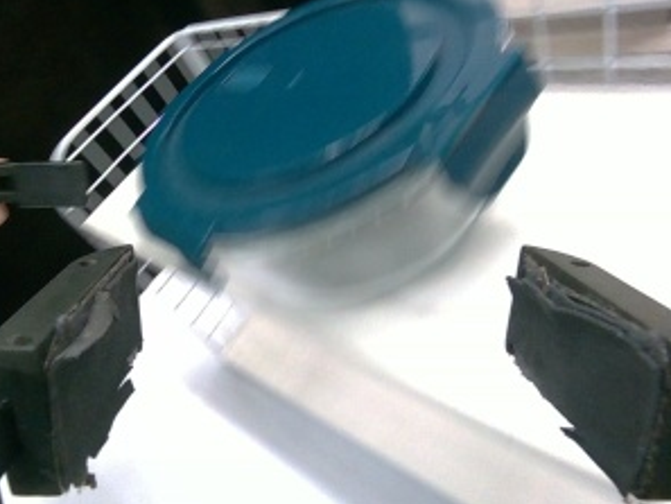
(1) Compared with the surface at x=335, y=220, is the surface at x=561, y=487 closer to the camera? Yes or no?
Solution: no
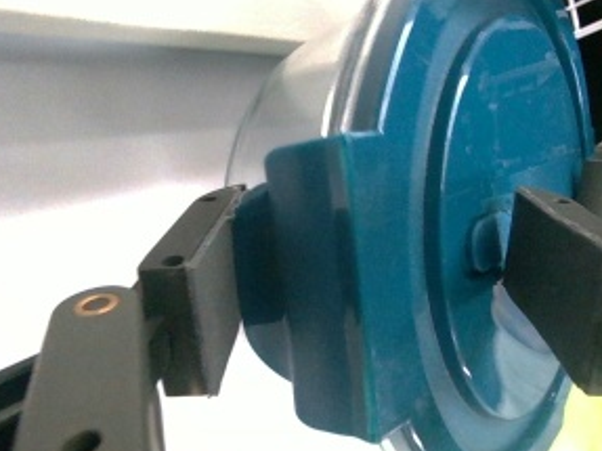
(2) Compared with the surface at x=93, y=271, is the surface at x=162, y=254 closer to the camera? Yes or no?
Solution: yes
